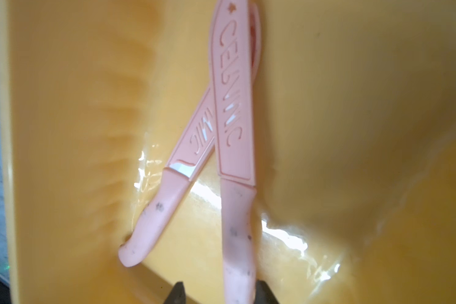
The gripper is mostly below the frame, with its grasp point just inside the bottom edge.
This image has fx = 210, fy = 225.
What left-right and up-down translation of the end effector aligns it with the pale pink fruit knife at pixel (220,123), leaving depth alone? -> Move 1 millimeter to the left and 65 millimeters up to align with the pale pink fruit knife at pixel (220,123).
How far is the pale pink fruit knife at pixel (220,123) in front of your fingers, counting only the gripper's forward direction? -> 36 millimeters forward.
